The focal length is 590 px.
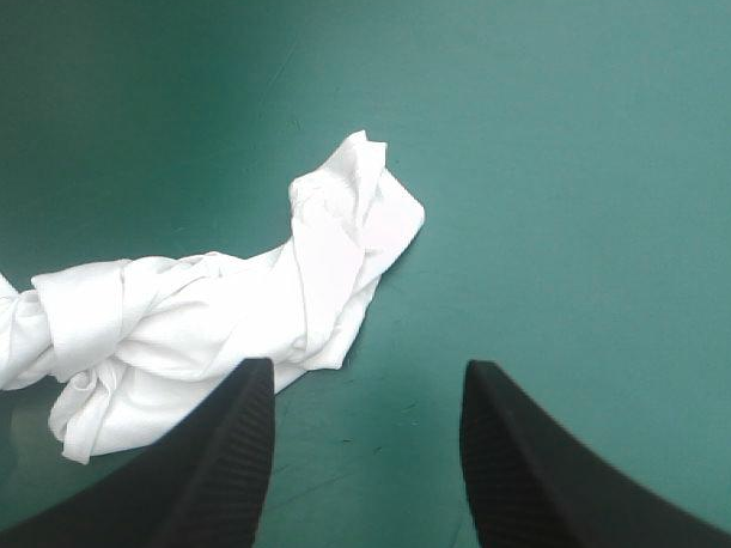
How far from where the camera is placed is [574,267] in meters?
0.368

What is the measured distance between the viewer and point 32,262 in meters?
0.387

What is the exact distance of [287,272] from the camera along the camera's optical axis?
347 mm

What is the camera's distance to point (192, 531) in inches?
2.79

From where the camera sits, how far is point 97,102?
0.406 m

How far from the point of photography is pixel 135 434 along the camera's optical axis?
35.4 centimetres

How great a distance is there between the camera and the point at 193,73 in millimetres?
407

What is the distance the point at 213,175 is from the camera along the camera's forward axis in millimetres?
392

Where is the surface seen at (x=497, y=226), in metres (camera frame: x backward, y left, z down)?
(-0.376, -0.084, -0.030)

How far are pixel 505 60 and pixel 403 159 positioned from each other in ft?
0.324

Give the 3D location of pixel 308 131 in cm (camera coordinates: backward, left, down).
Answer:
(-39.4, 3.9, -9.7)

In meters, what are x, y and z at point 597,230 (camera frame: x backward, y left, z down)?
(-0.371, -0.145, -0.027)

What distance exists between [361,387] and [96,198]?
0.707 ft

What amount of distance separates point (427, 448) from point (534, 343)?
0.089 metres

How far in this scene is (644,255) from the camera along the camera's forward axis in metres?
0.367

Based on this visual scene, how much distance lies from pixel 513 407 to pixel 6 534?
0.071 meters

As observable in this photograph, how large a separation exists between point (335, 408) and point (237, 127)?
7.74 inches

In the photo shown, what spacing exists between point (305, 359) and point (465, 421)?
23.1 cm
